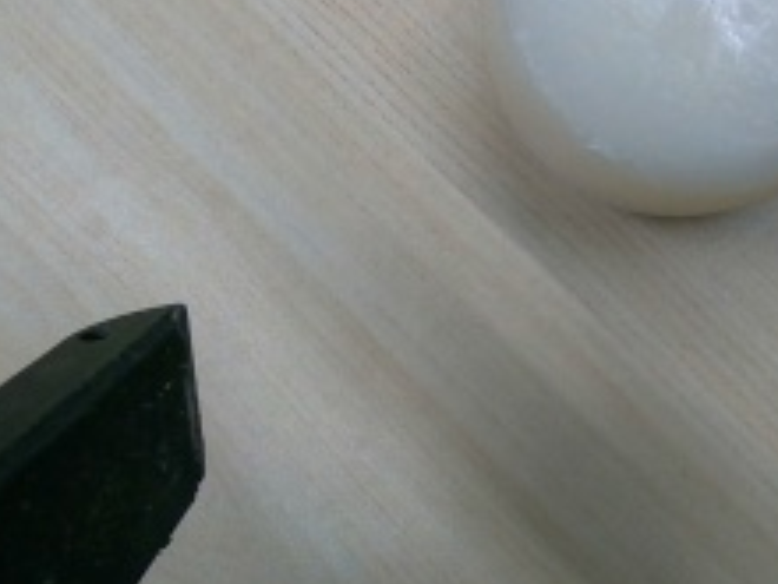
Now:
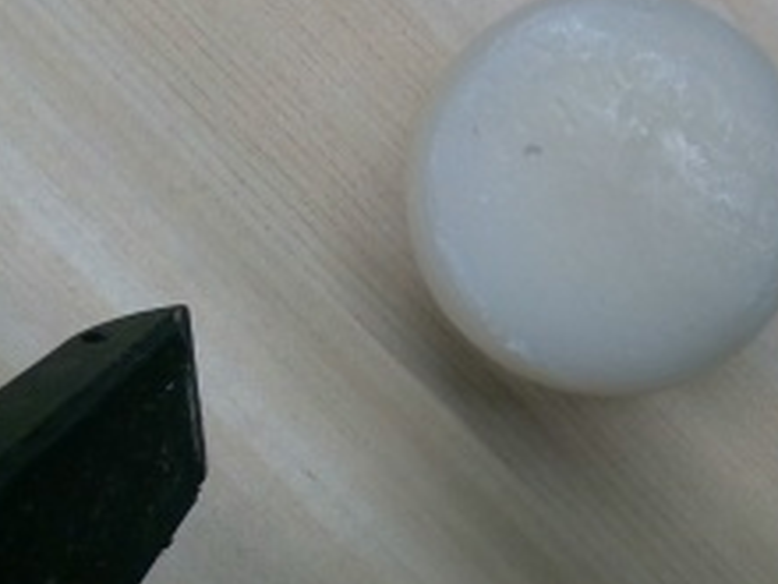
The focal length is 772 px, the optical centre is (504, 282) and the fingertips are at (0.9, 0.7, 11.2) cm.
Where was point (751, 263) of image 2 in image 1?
out of view
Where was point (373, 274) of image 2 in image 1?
[448, 120]
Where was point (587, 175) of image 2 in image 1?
out of view
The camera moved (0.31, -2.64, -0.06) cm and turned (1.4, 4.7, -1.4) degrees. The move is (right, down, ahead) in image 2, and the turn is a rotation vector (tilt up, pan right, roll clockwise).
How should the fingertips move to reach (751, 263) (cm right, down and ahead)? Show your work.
Same point in image 1: out of view, so can't triangulate
Depth ≈ 11.7 cm
Right of the camera = (x − centre x) × depth ÷ focal length = (751 − 504) × 11.7 ÷ 772 = 3.7 cm
Down from the camera = (y − centre y) × depth ÷ focal length = (263 − 282) × 11.7 ÷ 772 = -0.3 cm
Offset = (right, down, depth) − fingertips = (3.7, -0.3, 11.7) − (0.9, 0.7, 11.2) = (2.8, -1.0, 0.5) cm
Between the fingers? maybe
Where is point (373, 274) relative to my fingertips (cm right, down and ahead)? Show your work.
Same point in image 1: (448, 120)
Lens distortion: small
Corrected for the turn = (448, 120) rotated by (-1.4, -4.7, 1.4) degrees = (388, 136)
Shift in y = 136 − 274 = -138 px
Pixels from centre = 136 − 282 = -146 px
Depth = (focal length × move down − pixels from centre × move ahead) ÷ shift = (772 × (-2.64) − (-146) × (-0.06)) ÷ (-138) = (-2038.08 − 8.76) ÷ (-138) = -2046.84 ÷ (-138) = 14.8 cm
Right of the camera = (x − centre x) × depth ÷ focal length = (373 − 504) × 14.8 ÷ 772 = -2.5 cm
Down from the camera = (y − centre y) × depth ÷ focal length = (274 − 282) × 14.8 ÷ 772 = -0.2 cm
Offset = (right, down, depth) − fingertips = (-2.5, -0.2, 14.8) − (0.9, 0.7, 11.2) = (-3.4, -0.9, 3.6) cm
Between the fingers? no
